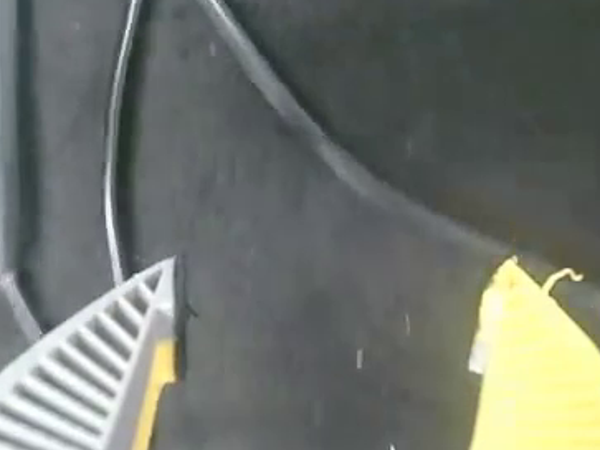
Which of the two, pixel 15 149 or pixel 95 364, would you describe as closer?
pixel 95 364

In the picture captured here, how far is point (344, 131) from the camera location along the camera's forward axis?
0.156 metres

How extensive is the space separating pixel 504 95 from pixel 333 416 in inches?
3.15

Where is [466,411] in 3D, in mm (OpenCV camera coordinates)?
(37, 42, 175)

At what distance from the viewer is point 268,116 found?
15.4 centimetres

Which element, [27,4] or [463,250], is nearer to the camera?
[27,4]

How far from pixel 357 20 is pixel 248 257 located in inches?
2.14

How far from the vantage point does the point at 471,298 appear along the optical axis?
16.8cm

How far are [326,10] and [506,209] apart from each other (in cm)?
5.7

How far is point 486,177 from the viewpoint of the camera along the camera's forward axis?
160 mm

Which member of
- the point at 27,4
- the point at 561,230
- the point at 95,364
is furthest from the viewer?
the point at 561,230

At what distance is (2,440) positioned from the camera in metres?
0.088

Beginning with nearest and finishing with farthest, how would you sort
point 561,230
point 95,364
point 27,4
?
point 95,364 < point 27,4 < point 561,230

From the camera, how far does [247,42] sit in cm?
14.9

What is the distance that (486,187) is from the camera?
16.1 centimetres

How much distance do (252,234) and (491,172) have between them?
0.171 ft

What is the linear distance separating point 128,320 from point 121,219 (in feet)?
0.161

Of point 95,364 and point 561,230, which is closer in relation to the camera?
point 95,364

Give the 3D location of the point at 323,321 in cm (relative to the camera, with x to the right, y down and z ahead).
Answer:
(0.5, 2.1, 16.7)

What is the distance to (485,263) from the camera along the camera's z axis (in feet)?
0.544

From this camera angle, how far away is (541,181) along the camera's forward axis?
0.528 feet

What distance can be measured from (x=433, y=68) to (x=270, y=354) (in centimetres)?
7.1

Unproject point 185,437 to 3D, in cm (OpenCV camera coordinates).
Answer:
(-2.6, 4.8, 17.4)
